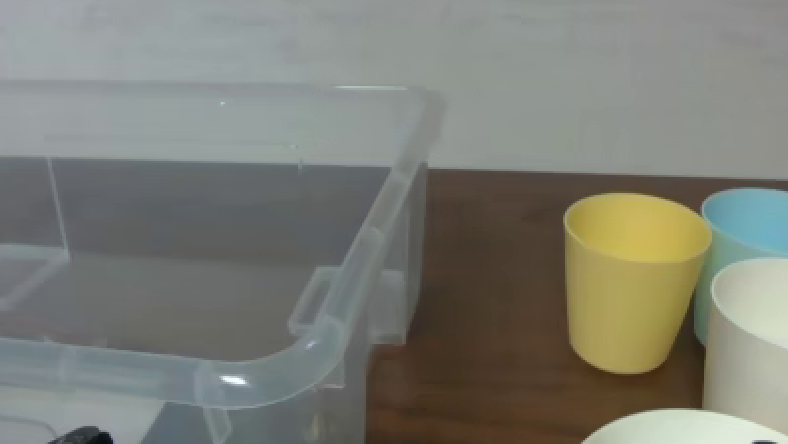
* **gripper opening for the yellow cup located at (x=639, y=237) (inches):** 2.5
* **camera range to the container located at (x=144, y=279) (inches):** 17.5
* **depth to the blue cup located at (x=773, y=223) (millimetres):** 364
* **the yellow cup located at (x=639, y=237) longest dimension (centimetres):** 9.9
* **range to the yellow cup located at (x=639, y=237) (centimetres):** 36.3
